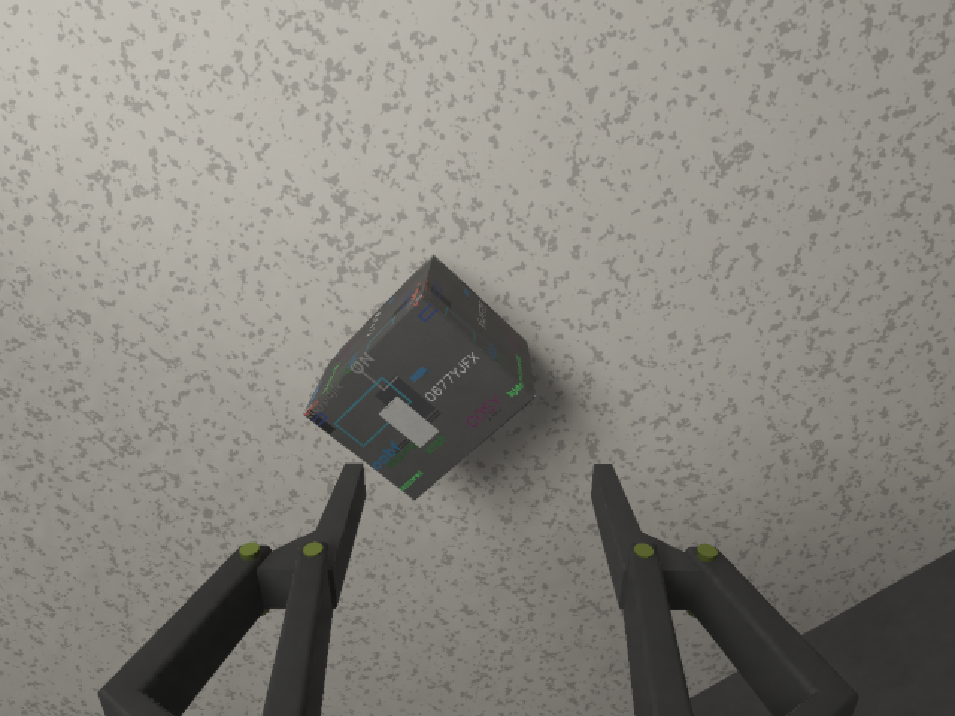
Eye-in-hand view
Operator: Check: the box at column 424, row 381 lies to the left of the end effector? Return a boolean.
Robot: true
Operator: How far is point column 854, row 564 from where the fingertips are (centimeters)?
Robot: about 28.1 centimeters
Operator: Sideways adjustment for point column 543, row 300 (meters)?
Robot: 0.030 meters right
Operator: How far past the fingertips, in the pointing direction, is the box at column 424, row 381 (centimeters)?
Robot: about 6.6 centimeters
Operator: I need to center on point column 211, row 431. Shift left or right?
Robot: left
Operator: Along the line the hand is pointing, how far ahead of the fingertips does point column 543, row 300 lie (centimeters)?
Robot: about 12.2 centimeters
